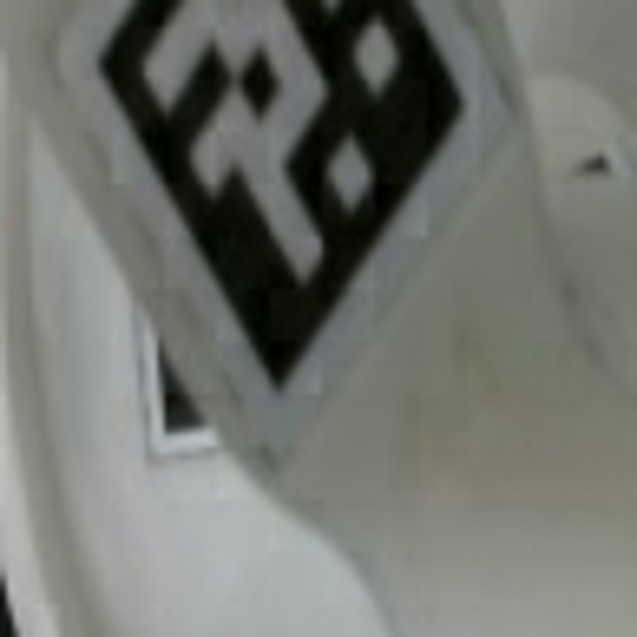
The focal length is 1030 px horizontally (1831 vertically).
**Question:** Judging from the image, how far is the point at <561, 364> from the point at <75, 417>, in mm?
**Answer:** 138

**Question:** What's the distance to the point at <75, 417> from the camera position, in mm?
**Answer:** 200

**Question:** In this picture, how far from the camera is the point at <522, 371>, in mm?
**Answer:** 79

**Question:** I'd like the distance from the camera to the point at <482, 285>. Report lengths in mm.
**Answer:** 79

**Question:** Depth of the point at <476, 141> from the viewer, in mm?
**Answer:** 77

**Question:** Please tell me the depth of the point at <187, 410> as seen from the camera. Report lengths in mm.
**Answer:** 198

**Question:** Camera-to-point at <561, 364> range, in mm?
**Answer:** 79

